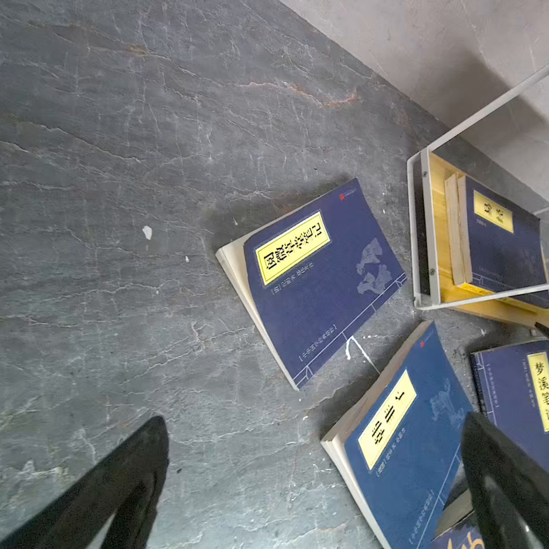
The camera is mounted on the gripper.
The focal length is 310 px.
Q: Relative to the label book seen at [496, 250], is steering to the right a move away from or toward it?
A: toward
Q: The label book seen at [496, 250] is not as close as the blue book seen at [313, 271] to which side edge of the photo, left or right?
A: left
